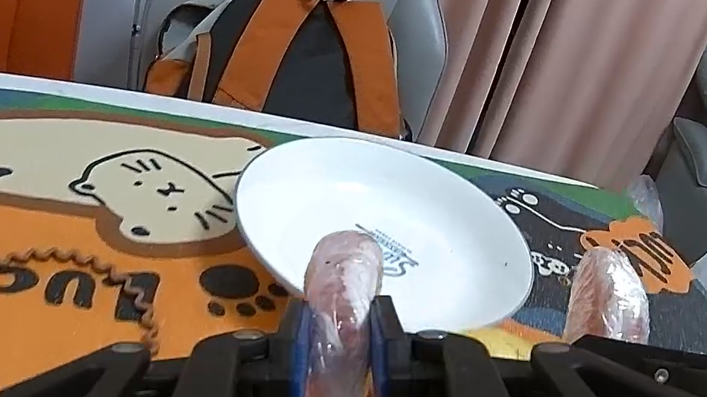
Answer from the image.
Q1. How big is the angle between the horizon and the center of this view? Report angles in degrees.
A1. 32 degrees

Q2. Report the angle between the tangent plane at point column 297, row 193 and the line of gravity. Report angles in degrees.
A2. 57 degrees

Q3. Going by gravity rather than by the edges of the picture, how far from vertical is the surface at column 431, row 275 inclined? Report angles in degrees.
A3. 89 degrees

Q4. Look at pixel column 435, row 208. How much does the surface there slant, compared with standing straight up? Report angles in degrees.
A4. 52 degrees

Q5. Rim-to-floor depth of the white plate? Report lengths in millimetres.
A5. 33mm

